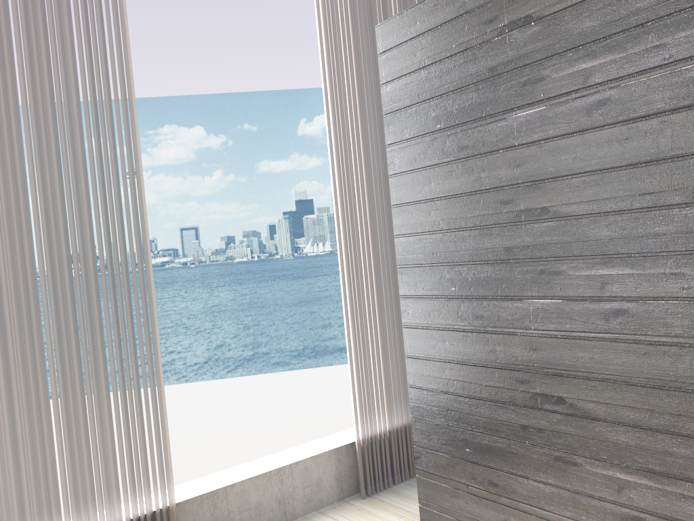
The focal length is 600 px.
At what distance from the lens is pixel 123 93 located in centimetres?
231

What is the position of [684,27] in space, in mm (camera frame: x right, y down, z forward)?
(882, -608, 1569)

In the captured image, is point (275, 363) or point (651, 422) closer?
point (651, 422)

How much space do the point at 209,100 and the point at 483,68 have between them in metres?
30.8

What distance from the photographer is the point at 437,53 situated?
225cm

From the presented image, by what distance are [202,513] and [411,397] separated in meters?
1.00

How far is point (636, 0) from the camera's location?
1.66 meters

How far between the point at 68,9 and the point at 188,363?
30.2 m

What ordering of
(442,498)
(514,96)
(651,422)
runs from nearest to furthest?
(651,422) < (514,96) < (442,498)

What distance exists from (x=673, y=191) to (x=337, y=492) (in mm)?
2090

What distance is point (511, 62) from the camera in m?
2.00

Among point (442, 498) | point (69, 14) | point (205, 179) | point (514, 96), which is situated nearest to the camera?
point (514, 96)

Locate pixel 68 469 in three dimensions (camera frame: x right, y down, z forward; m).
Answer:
(-0.99, 0.74, 2.14)

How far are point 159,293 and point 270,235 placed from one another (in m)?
6.33

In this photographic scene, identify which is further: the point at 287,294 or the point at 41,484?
the point at 287,294

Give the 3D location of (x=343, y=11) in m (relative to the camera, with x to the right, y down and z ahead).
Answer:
(-0.02, -1.24, 2.99)

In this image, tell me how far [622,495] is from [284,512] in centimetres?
153

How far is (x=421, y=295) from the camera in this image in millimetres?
2428

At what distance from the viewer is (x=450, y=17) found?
7.16 ft

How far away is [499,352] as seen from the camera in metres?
2.14

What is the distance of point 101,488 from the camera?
2234 mm

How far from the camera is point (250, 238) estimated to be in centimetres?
3128

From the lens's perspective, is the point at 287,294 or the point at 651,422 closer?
the point at 651,422
